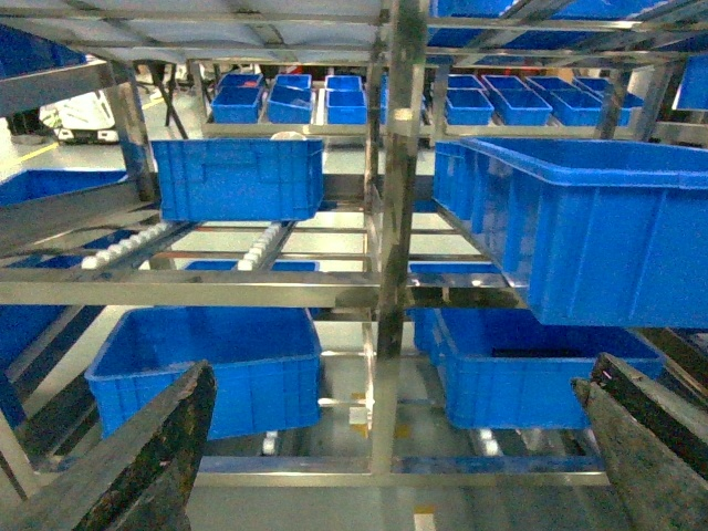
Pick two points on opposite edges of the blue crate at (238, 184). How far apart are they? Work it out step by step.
Actual span ≈ 15.4 cm
Endpoints: (238, 139), (239, 220)
Span in pixels = √((239 - 238)² + (220 - 139)²) = 81 px
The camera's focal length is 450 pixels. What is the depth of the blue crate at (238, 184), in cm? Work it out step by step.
Distance from the camera = focal length · actual span / span in pixels = 450 · 15.4 / 81 = 85.6 cm
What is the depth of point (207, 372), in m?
0.096
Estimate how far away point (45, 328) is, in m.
0.954
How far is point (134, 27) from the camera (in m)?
0.745
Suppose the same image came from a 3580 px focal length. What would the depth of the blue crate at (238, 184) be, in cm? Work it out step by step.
Distance from the camera = focal length · actual span / span in pixels = 3580 · 15.4 / 81 = 680.6 cm
